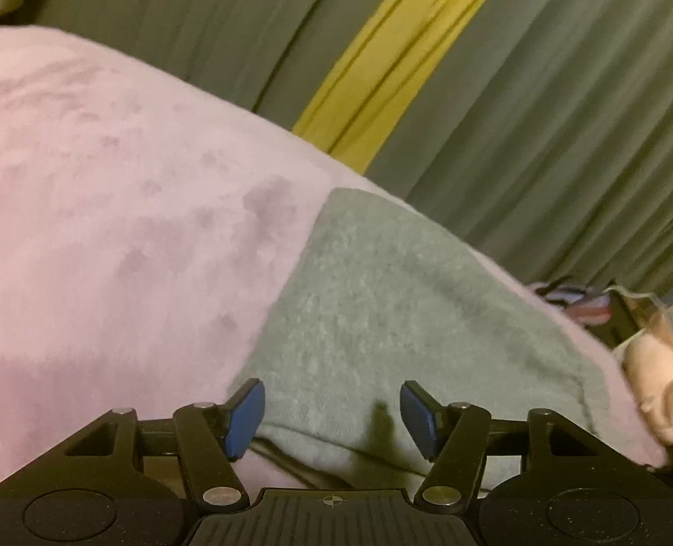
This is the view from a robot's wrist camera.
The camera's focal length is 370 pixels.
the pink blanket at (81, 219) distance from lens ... 227 mm
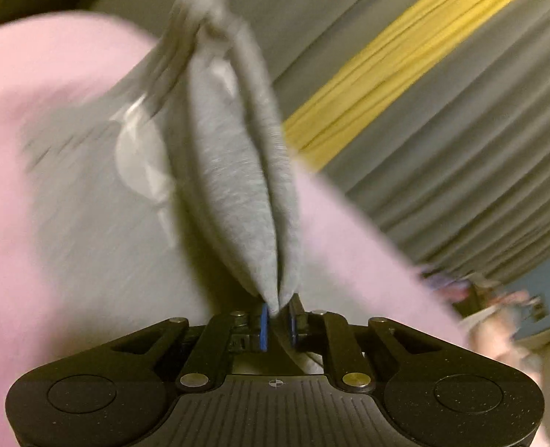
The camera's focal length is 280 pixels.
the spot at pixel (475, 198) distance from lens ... 1178 mm
